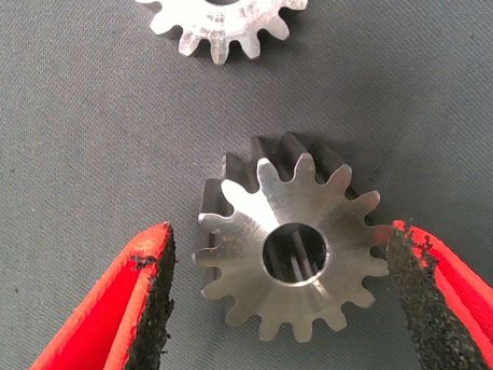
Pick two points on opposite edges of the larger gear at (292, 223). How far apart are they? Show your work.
Real size: about 4.6 cm
Edges: (287, 323), (297, 140)
Size in the image = sqrt((297 - 287)^2 + (323 - 140)^2) = 183 px
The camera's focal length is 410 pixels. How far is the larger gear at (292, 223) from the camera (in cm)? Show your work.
Distance = focal length * real size / size in the image = 410 * 4.6 / 183 = 10.3 cm
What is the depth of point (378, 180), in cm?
13.3
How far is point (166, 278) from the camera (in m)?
0.08
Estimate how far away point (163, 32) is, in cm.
9.8
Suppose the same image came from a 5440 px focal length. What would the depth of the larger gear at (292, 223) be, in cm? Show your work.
Distance = focal length * real size / size in the image = 5440 * 4.6 / 183 = 136.7 cm
